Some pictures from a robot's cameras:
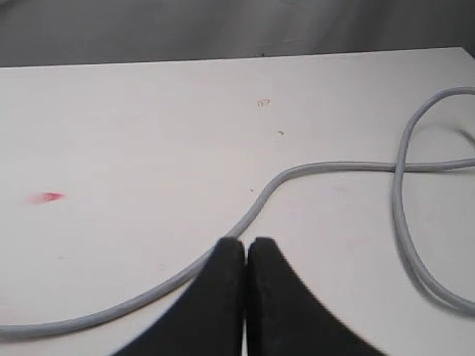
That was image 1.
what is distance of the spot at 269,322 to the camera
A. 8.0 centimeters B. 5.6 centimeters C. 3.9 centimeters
A. 8.0 centimeters
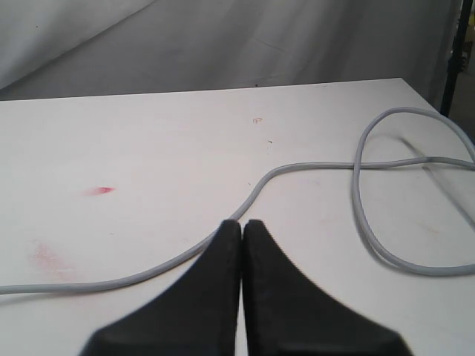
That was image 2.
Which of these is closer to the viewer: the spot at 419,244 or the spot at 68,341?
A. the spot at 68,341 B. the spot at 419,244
A. the spot at 68,341
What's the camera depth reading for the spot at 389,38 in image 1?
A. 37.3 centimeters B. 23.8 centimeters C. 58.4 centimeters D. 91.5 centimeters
D. 91.5 centimeters
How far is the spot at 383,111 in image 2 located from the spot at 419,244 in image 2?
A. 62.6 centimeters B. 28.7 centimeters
B. 28.7 centimeters
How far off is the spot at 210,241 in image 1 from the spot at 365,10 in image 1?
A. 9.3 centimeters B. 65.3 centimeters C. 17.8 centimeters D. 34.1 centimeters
B. 65.3 centimeters
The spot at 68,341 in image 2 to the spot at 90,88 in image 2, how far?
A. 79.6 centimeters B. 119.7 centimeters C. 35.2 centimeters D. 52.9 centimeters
A. 79.6 centimeters
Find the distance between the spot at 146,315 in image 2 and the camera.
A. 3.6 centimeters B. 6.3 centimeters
B. 6.3 centimeters
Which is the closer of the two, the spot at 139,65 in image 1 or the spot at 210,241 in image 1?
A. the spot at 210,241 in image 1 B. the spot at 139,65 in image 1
A. the spot at 210,241 in image 1
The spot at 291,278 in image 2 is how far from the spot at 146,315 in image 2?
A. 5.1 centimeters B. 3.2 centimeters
B. 3.2 centimeters
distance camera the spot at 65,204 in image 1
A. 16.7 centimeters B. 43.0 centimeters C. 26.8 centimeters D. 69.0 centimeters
B. 43.0 centimeters
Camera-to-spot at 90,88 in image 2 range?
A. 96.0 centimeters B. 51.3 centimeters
A. 96.0 centimeters
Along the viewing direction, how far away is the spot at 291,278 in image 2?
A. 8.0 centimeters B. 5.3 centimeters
A. 8.0 centimeters
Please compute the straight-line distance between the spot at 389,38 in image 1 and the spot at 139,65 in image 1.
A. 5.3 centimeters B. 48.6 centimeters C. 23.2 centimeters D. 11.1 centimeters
B. 48.6 centimeters
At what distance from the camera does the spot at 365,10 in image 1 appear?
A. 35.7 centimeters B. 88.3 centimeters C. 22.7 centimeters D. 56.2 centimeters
B. 88.3 centimeters
